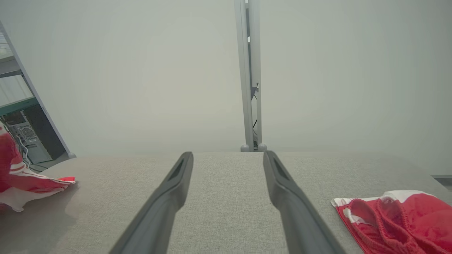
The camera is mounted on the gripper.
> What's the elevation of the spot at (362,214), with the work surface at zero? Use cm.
About 2.1 centimetres
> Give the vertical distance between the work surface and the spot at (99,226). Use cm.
About 0.0 centimetres
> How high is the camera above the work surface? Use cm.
About 22.6 centimetres
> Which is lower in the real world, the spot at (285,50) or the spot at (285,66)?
The spot at (285,66)
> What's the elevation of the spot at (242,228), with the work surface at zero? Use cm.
About 0.0 centimetres
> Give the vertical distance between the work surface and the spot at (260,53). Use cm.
About 24.8 centimetres
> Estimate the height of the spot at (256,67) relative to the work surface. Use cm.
About 20.3 centimetres
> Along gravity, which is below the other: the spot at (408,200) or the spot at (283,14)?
The spot at (408,200)
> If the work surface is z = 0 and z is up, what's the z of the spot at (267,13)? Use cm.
About 36.3 centimetres
